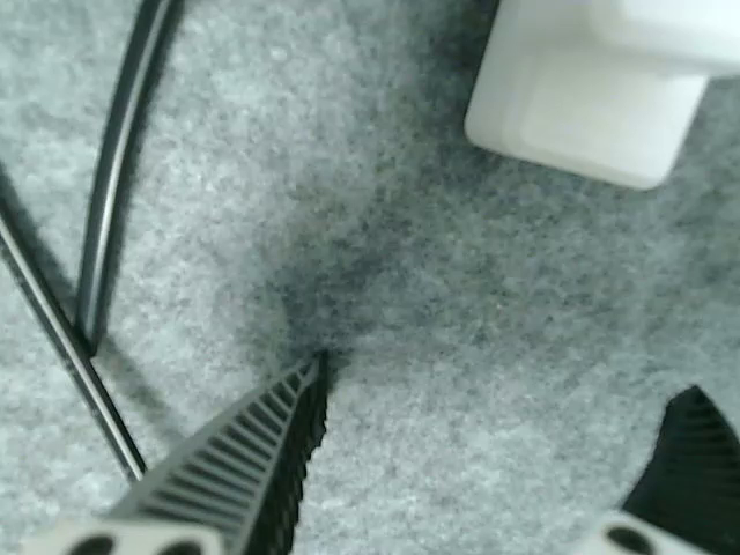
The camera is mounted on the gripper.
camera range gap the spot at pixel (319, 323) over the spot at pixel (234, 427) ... 0.9 in
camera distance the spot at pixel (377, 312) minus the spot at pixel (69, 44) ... 1.4 in
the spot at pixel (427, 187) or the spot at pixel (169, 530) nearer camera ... the spot at pixel (169, 530)
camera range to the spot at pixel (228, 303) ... 4.4 in
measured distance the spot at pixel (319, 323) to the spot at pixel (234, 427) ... 1.2 in
